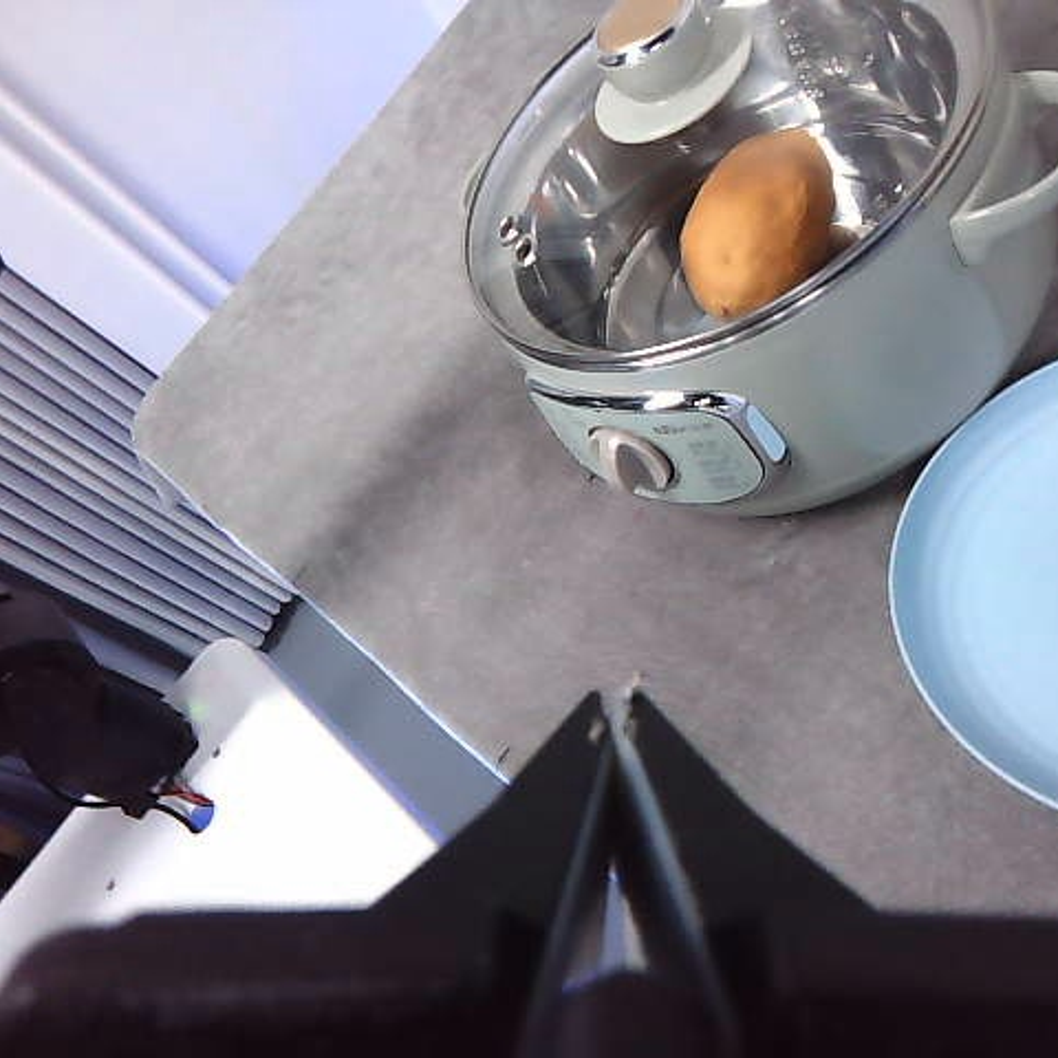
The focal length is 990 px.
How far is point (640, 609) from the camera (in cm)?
48.9
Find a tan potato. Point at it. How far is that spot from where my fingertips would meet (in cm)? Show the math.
Where the fingertips would meet: pixel (614, 717), depth ≈ 13.4 cm
Tan potato: pixel (757, 232), depth ≈ 43.8 cm
Forward = object depth - fingertip depth = 43.8 - 13.4 = 30.4 cm
Right of the fingertips ≈ 6.3 cm
Down from the fingertips ≈ -15.5 cm
Distance = √(forward² + right² + down²) = √(30.4² + 6.3² + (-15.5)²) = 34.7 cm
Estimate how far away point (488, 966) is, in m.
0.054
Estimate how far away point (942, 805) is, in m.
0.375
